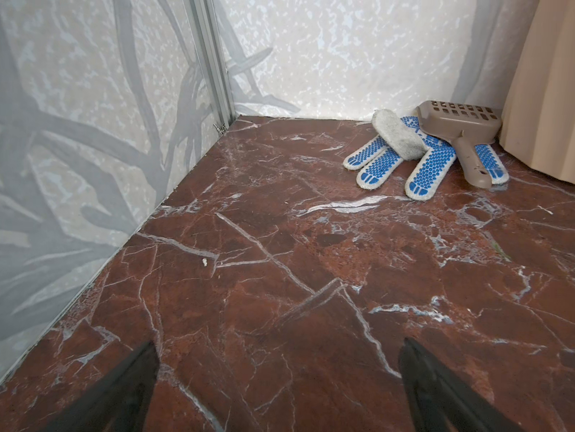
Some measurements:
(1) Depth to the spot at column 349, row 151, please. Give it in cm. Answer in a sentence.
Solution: The spot at column 349, row 151 sits 33.4 cm from the camera.
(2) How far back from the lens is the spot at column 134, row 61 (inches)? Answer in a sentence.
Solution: The spot at column 134, row 61 sits 11.9 in from the camera.
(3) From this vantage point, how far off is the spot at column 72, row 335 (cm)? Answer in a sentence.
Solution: From the lens, the spot at column 72, row 335 is about 18.9 cm away.
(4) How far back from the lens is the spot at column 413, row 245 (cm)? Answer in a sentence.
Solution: The spot at column 413, row 245 has a depth from the camera of 22.4 cm.
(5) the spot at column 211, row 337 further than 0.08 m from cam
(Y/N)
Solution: Y
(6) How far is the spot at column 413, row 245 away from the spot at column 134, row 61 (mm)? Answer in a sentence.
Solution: The distance from the spot at column 413, row 245 to the spot at column 134, row 61 is 386 mm.
